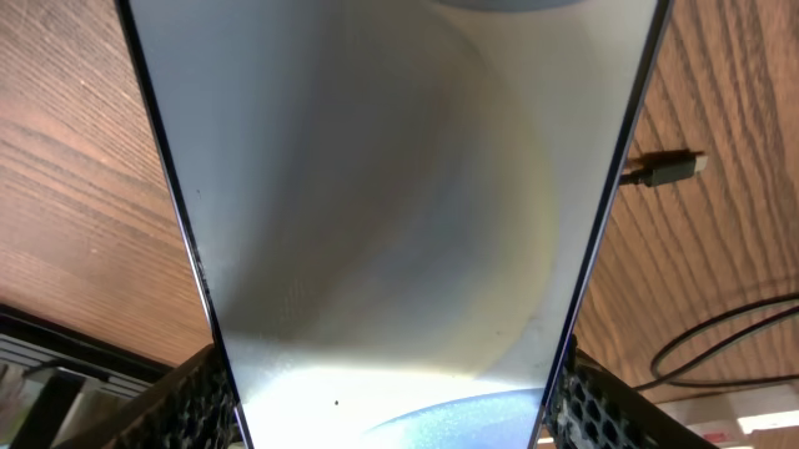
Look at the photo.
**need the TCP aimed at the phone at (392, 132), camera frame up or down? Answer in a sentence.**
It's up.

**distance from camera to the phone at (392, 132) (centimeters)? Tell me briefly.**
6.3 centimetres from the camera.

